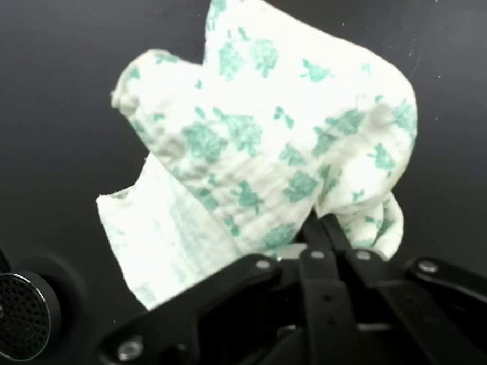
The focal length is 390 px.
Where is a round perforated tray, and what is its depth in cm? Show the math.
Location: (14, 316)
Opposite edges: (16, 273), (22, 361)
Size in pixels = √((22 − 16)² + (361 − 273)²) = 88 px
Physical size ≈ 9.0 cm
Depth = focal length × physical size ÷ size in pixels = 390 × 9.0 ÷ 88 = 39.9 cm
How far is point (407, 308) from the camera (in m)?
0.094
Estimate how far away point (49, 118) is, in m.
0.398
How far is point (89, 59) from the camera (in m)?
0.380
